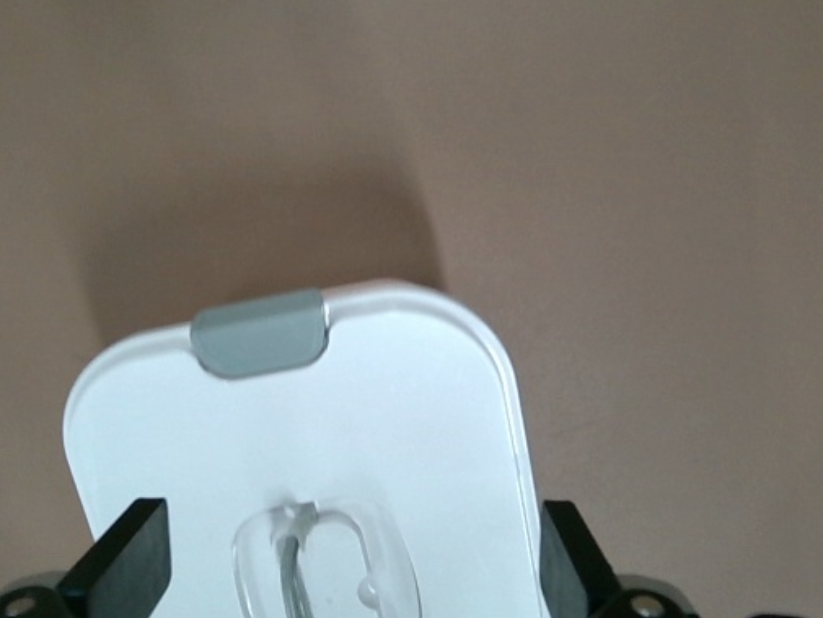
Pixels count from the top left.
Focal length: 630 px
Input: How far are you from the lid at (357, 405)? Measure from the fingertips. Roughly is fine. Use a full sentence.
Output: Measured at the fingertips, my distance to the lid at (357, 405) is 0.15 m.
